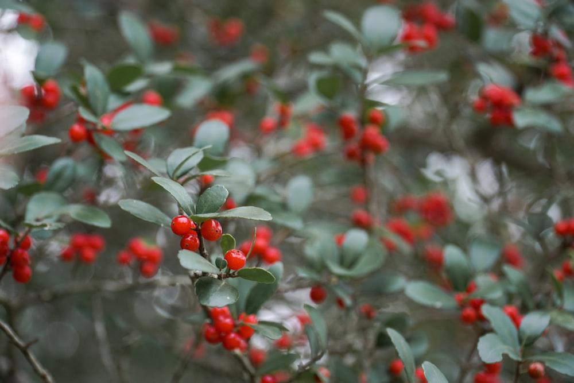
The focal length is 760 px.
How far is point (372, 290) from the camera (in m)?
0.30
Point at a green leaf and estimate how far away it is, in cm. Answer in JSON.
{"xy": [417, 78], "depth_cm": 30.4}
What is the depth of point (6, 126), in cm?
24.2
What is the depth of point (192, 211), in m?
0.22
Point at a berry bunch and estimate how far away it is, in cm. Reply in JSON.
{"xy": [229, 329], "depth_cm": 24.5}
